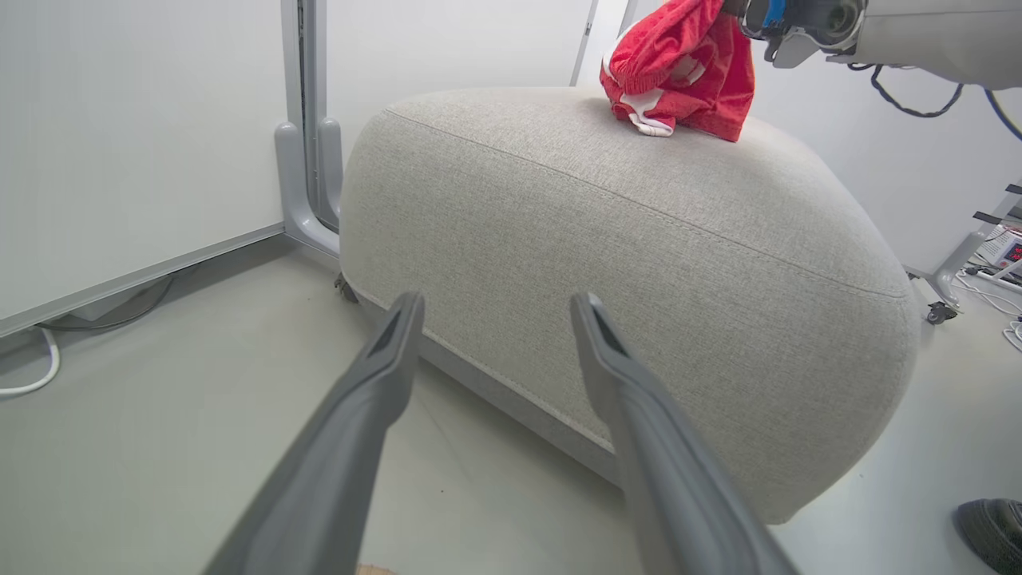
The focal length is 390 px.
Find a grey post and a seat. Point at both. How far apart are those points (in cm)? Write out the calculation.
Grey post: pixel (307, 144), depth ≈ 63.3 cm
Seat: pixel (623, 240), depth ≈ 29.4 cm
Offset in the image plane ≈ 46.6 cm
Depth offset = 63.3 - 29.4 = 33.9 cm
Straight-line distance = sqrt(offset in the image plane^2 + depth offset^2) = sqrt(46.6^2 + 33.9^2) = 57.6 cm
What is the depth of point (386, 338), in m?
0.089
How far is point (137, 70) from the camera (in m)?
0.398
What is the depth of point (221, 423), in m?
0.424
